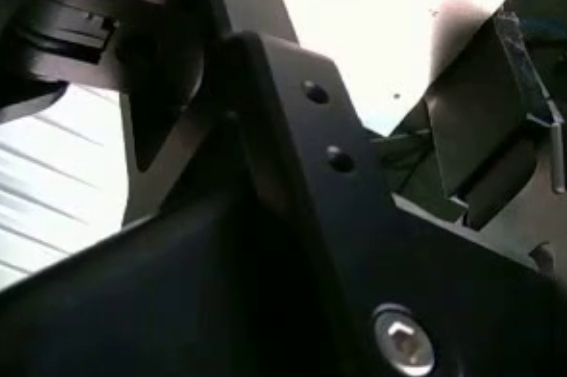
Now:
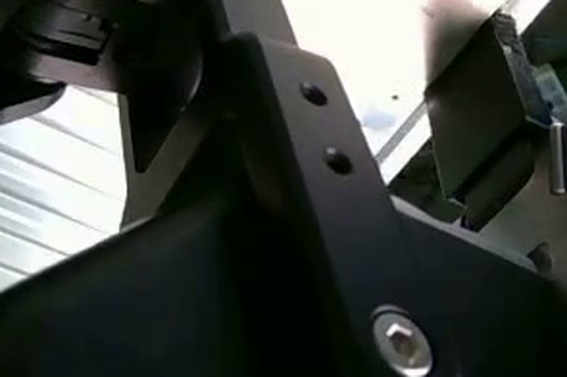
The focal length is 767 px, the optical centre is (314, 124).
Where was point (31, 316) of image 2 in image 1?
on the gripper
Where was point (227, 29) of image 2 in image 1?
on the gripper
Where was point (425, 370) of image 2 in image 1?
on the gripper
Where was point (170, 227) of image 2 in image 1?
on the gripper
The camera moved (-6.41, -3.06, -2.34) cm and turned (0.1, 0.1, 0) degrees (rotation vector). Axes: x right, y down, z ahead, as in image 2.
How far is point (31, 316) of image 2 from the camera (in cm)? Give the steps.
Match in image 1: it moves with the camera, so can't triangulate
Estimated depth: about 6.2 cm
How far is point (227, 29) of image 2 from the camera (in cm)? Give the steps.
Match in image 1: it moves with the camera, so can't triangulate
Estimated depth: about 9.8 cm
